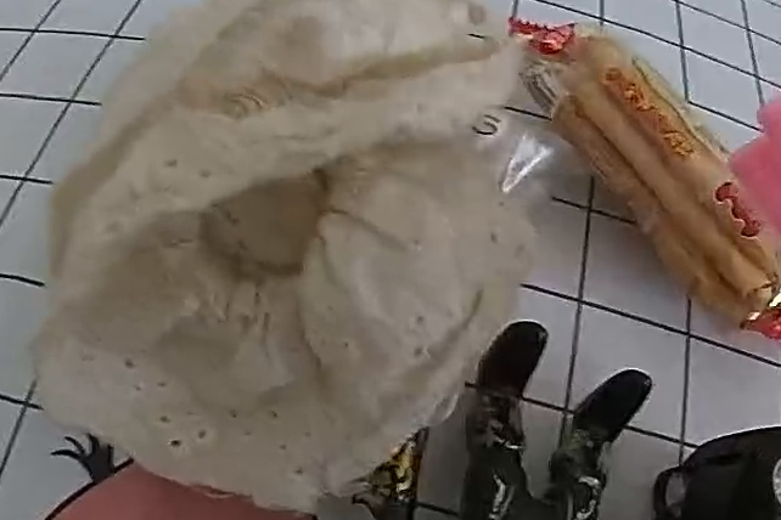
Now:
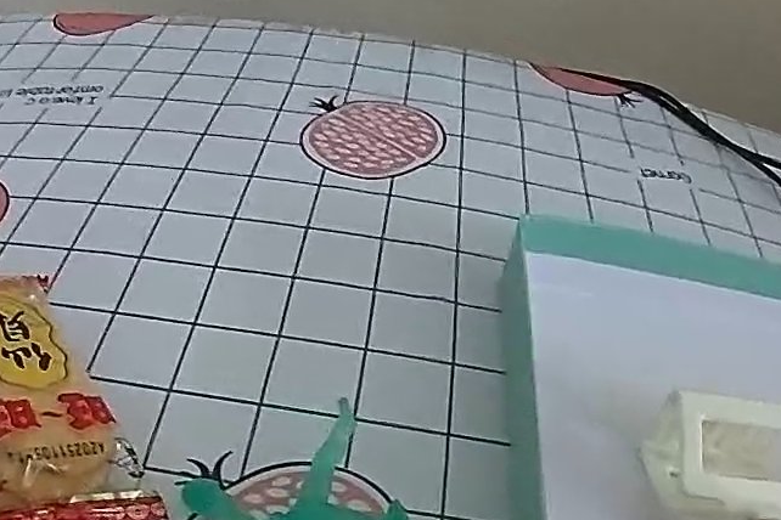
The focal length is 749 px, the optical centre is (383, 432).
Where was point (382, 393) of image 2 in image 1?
out of view
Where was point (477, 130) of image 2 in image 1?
out of view
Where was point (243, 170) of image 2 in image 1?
out of view
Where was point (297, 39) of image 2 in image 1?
out of view
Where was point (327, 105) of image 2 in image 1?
out of view
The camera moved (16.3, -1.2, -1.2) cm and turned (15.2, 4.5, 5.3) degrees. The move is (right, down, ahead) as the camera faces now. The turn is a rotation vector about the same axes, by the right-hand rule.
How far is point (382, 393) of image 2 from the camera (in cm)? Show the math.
In image 1: out of view, so can't triangulate
Depth by eye ~ 23.7 cm
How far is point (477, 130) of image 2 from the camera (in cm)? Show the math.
In image 1: out of view, so can't triangulate
Depth by eye ~ 34.1 cm
